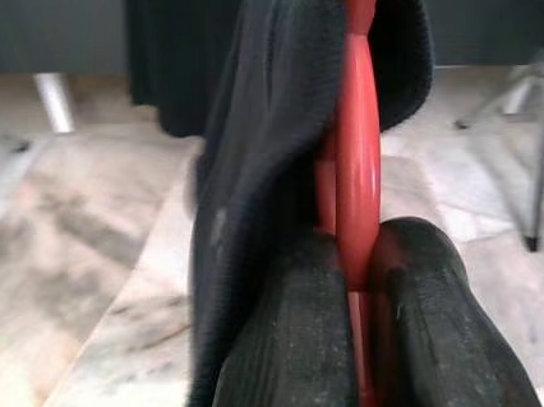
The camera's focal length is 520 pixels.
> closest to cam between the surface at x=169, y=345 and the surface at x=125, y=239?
surface at x=169, y=345
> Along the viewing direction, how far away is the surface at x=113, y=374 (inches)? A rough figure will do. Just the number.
34
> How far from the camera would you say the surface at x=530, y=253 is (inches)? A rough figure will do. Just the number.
41
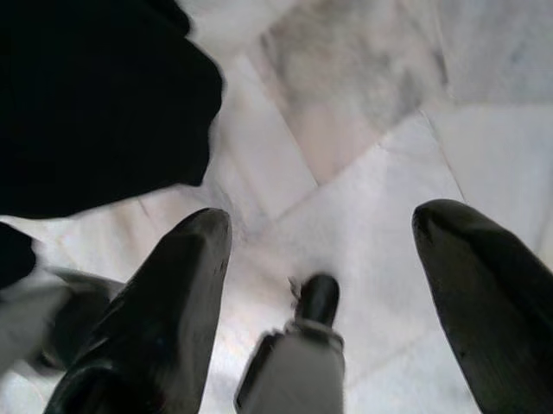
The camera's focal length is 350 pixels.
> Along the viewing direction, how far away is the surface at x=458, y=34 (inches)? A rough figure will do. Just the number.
24
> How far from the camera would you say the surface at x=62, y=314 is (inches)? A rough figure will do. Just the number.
14
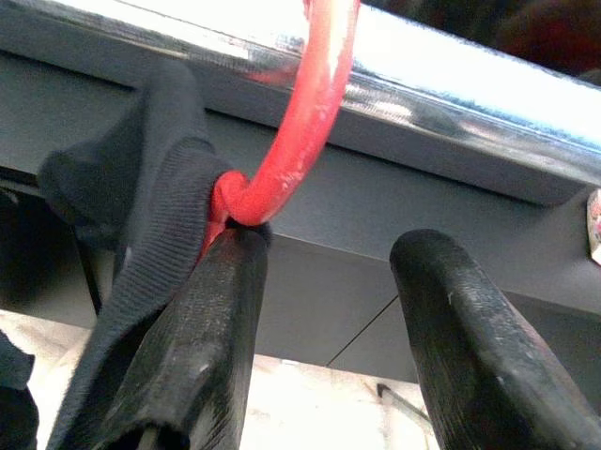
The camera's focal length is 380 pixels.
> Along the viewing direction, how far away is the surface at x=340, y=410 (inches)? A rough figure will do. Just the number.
34
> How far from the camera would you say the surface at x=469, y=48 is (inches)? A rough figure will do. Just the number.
3
